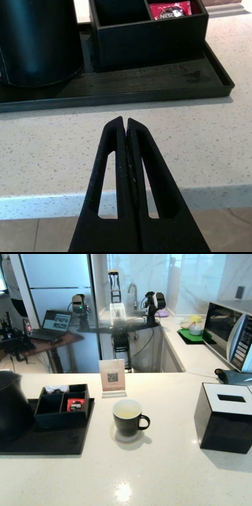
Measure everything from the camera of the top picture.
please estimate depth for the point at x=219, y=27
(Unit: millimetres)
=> 550 millimetres
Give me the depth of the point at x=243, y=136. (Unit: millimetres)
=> 345 millimetres
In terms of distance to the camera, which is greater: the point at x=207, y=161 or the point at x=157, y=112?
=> The point at x=157, y=112
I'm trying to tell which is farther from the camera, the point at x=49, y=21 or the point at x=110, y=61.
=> The point at x=110, y=61
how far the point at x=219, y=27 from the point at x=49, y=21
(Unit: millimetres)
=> 324 millimetres
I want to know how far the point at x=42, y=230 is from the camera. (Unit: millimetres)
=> 1132 millimetres
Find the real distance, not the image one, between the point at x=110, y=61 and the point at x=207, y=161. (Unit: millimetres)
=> 220 millimetres
